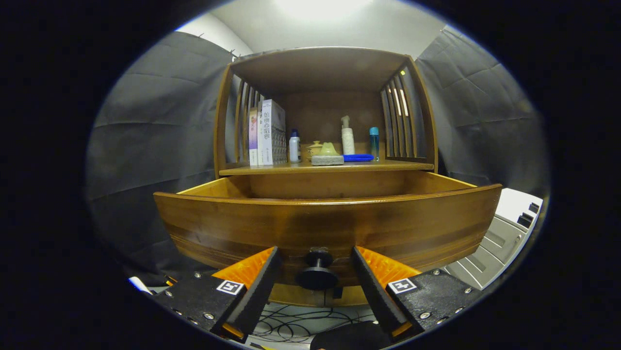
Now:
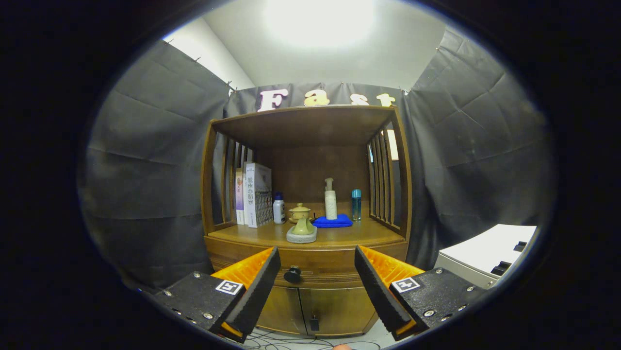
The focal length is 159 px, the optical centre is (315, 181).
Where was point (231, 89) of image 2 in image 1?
[234, 56]
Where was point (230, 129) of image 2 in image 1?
[245, 71]
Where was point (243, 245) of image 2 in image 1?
[258, 175]
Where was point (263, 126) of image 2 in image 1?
[278, 67]
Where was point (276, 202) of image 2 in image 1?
[292, 139]
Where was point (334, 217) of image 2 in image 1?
[352, 153]
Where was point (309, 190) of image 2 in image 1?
[325, 129]
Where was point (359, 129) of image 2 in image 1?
[374, 73]
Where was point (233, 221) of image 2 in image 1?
[246, 162]
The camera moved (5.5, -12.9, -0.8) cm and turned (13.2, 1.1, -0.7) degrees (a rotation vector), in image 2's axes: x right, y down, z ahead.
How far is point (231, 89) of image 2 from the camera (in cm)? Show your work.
Match in image 1: (234, 56)
Lens distortion: too large to triangulate
Estimated depth ~ 128.0 cm
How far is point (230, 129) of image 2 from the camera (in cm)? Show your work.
Match in image 1: (245, 71)
Lens distortion: too large to triangulate
Estimated depth ~ 44.8 cm
